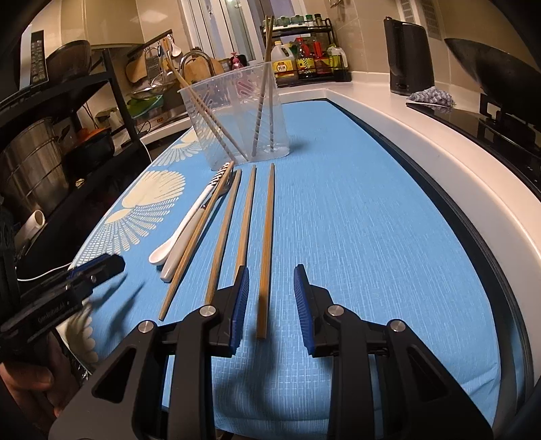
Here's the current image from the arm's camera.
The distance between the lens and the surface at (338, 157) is 0.285 m.
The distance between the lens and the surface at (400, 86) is 0.415 m.
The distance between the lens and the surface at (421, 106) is 0.294 m.
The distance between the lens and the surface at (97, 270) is 0.126 m.
